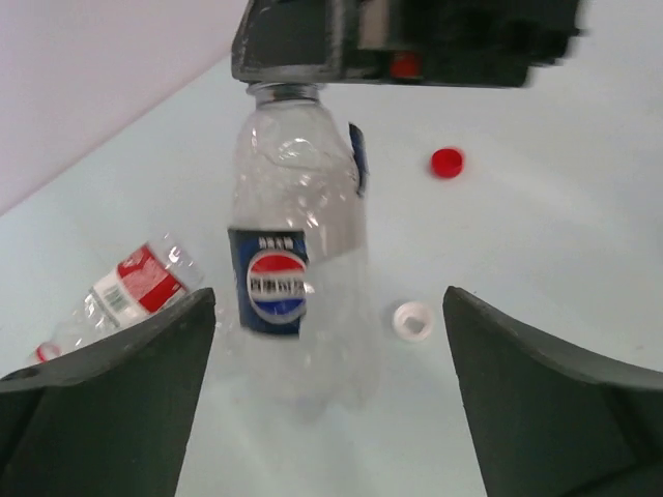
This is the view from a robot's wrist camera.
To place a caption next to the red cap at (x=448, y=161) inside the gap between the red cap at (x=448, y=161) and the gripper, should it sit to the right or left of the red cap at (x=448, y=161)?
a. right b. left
b
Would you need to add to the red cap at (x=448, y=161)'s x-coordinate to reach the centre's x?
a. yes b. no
b
